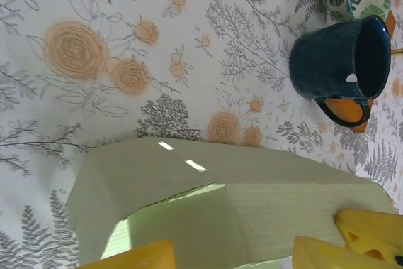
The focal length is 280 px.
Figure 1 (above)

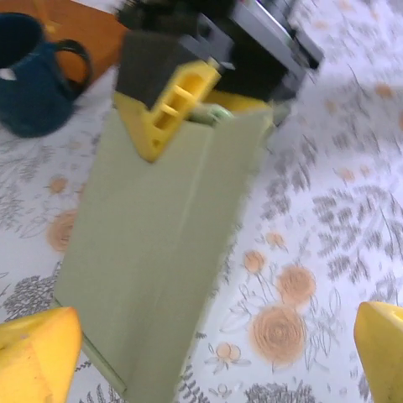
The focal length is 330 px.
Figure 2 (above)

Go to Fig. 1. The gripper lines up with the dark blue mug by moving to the right.
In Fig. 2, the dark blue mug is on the left.
